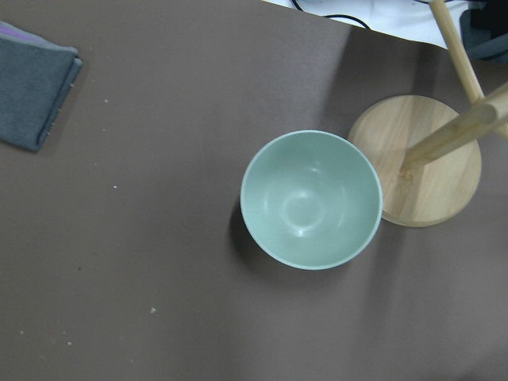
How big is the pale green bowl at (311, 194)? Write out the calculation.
Actual size ≈ 13.4 cm
Edges: (261, 150), (361, 250)
Apparent size = √((361 - 261)² + (250 - 150)²) = 141 px
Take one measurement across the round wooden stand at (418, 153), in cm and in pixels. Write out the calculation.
Actual size ≈ 14.8 cm
Edges: (393, 97), (447, 218)
Apparent size = √((447 - 393)² + (218 - 97)²) = 133 px
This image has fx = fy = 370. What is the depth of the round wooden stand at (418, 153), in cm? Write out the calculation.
Depth = focal length · actual size / apparent size = 370 · 14.8 / 133 = 41.2 cm
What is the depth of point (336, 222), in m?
0.39
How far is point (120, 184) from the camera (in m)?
0.41
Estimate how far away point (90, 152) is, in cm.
41.1
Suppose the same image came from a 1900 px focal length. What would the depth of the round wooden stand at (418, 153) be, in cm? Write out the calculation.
Depth = focal length · actual size / apparent size = 1900 · 14.8 / 133 = 211.4 cm
